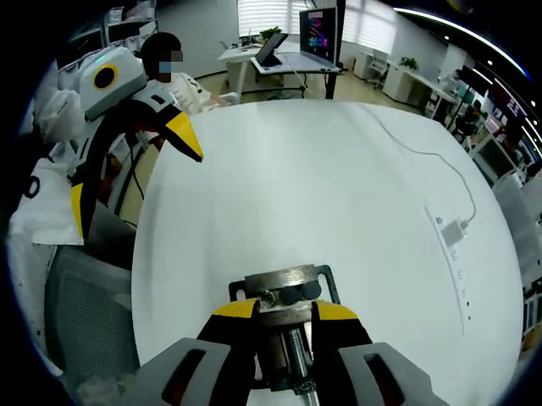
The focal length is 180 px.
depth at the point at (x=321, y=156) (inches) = 14
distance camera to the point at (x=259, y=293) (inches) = 7
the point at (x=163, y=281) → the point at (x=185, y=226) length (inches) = 4
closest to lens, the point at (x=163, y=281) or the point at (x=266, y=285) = point at (x=266, y=285)
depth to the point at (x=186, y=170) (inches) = 13
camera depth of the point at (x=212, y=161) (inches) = 13
